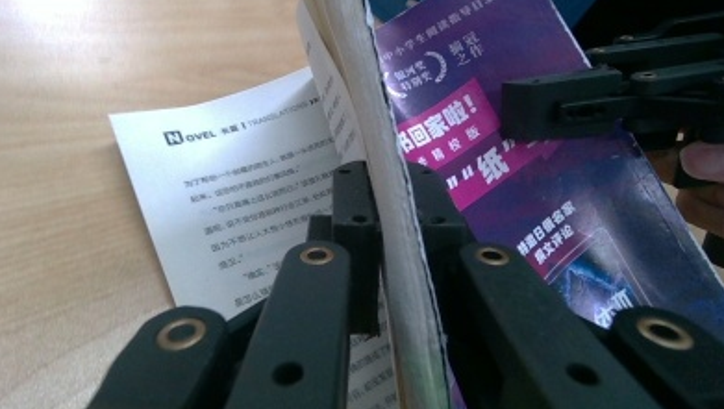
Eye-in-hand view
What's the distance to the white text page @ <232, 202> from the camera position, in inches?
6.4in
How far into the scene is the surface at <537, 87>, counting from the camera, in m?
0.154m
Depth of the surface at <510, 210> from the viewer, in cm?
16.4cm
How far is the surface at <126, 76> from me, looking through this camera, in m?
0.185m
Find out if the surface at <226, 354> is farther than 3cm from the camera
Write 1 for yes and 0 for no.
1
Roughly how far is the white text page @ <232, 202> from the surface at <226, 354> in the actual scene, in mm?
111mm
